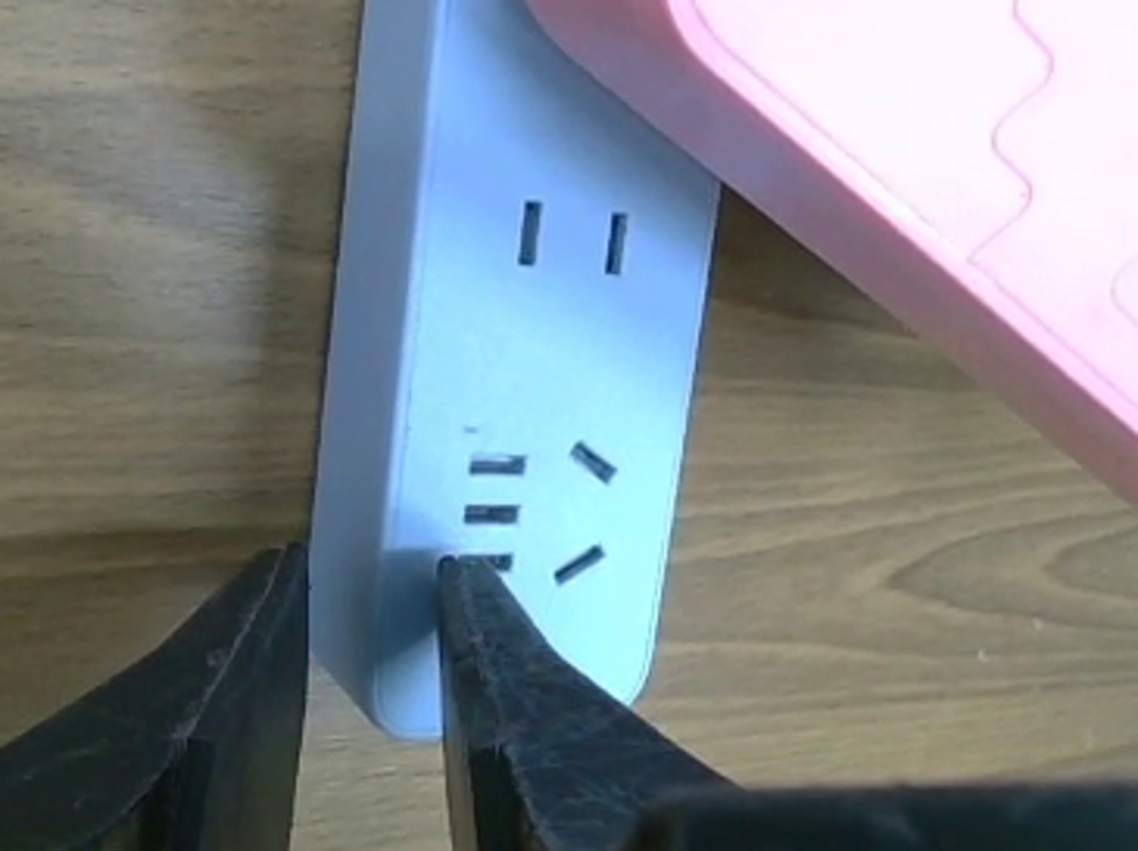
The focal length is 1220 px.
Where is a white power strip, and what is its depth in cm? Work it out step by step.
Location: (528, 232)
Edges: (346, 187), (712, 224)
Apparent size = sqrt((712 - 346)**2 + (224 - 187)**2) = 368 px
Physical size ~ 4.7 cm
Distance from the camera = focal length * physical size / apparent size = 1220 * 4.7 / 368 = 15.6 cm
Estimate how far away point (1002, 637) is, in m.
0.24
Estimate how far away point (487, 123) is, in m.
0.14
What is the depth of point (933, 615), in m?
0.23
